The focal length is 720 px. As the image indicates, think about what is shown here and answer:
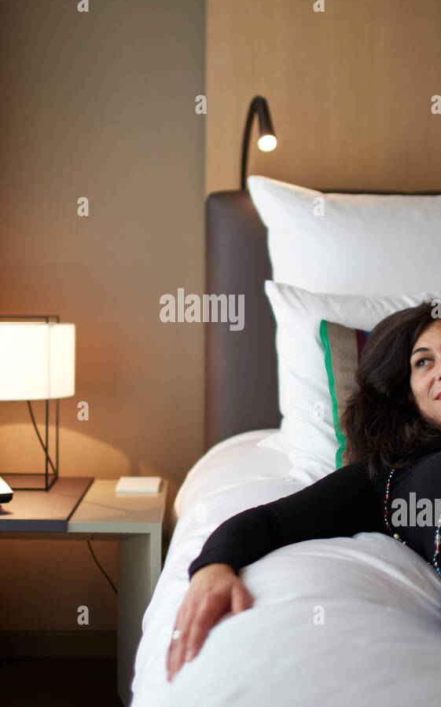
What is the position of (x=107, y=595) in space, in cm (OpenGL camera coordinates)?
(-35, -75, -223)

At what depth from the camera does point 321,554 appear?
1021 mm

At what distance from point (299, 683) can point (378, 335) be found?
0.87 m

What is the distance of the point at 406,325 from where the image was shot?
141 centimetres

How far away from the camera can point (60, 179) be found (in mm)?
2215

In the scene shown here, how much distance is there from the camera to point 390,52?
2.17 metres

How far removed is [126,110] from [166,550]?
136 cm

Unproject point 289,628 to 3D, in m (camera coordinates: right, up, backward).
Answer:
(0.08, -0.30, -0.80)

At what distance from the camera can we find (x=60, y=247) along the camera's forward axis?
7.27ft

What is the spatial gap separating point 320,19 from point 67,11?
2.54ft

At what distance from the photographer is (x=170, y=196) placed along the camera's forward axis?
7.36 feet

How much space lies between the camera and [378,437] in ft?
4.32

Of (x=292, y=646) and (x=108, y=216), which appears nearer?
(x=292, y=646)

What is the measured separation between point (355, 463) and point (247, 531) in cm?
30

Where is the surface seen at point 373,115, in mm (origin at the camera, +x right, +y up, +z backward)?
(464, 722, -2178)

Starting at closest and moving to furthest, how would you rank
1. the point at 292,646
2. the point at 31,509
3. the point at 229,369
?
1. the point at 292,646
2. the point at 31,509
3. the point at 229,369

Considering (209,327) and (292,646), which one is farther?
(209,327)

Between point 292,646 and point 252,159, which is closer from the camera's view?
point 292,646

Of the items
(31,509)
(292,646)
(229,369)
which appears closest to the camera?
(292,646)

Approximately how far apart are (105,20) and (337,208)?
0.97 m

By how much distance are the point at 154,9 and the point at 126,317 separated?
3.16 ft

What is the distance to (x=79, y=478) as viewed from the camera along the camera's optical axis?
2099mm

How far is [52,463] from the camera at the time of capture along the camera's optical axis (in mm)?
2219
